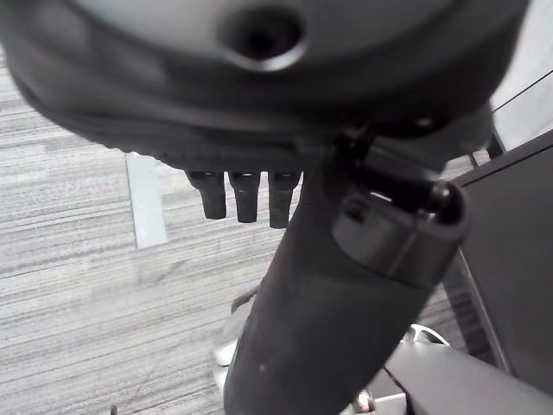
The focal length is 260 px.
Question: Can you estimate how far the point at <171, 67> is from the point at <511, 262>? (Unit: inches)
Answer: Around 18.5 in

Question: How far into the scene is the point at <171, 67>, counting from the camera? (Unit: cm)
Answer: Around 4.7 cm

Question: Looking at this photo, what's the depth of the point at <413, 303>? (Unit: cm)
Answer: Around 6.2 cm

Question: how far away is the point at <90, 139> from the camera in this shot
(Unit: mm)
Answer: Around 62 mm

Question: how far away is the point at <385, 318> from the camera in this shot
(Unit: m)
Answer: Around 0.065 m

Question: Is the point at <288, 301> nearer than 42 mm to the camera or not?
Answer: No

